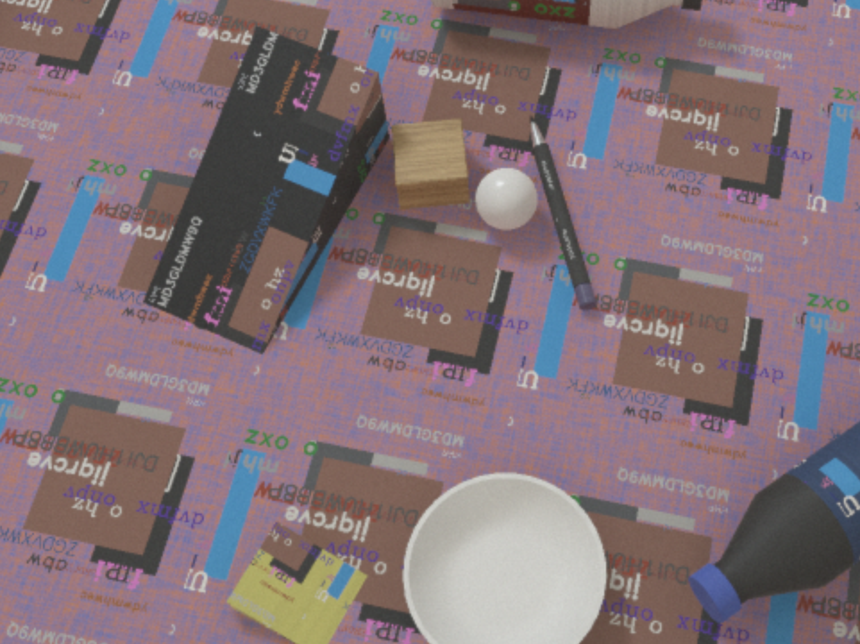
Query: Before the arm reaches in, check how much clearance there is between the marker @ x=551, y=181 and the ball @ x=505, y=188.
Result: 1.0 cm
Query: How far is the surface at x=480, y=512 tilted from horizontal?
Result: 41 deg
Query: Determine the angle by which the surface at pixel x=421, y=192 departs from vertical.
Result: 0 deg
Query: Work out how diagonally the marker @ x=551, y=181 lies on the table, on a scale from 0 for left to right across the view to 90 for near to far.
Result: 78 deg
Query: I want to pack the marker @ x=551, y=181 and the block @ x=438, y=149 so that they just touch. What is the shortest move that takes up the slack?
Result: 4.5 cm
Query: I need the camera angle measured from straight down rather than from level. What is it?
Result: 24 deg
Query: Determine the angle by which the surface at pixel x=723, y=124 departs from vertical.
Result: 90 deg
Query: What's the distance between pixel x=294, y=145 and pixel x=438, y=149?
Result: 9.2 cm
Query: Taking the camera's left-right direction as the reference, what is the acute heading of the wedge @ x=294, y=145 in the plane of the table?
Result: 64 deg
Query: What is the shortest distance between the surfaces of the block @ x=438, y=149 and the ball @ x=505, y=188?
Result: 0.6 cm
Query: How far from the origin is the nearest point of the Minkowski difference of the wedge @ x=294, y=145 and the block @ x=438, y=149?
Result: 0.9 cm
